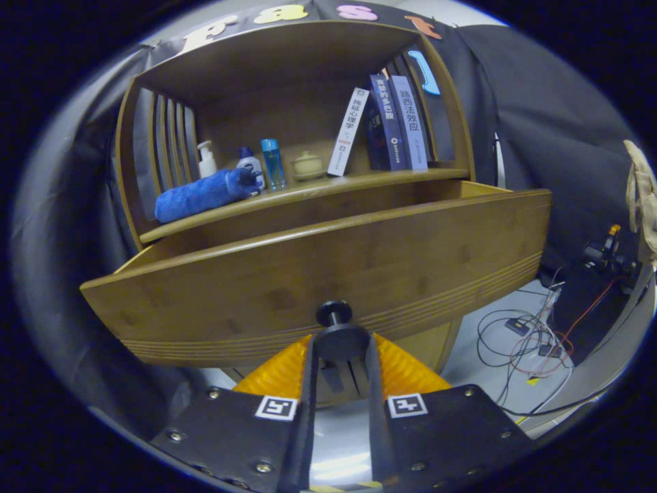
Prompt: between the wooden counter located at (373, 181) and the white pump bottle located at (206, 160) which is further from camera
Response: the white pump bottle

Prompt: Along the viewing direction, how far away is the rolled blue towel located at (205, 194)? A rough figure will do.
Response: 0.31 metres

Prompt: What is the distance between the camera and the point at (454, 370)? A rough figure will do.
Response: 0.64 metres

Prompt: Would you say the little lidded jar located at (307, 166) or the point at (418, 213) is farther from the camera?
Response: the little lidded jar located at (307, 166)

Prompt: Find which of the point at (211, 185) and the point at (423, 188) lies farther from the camera.
Response: the point at (423, 188)

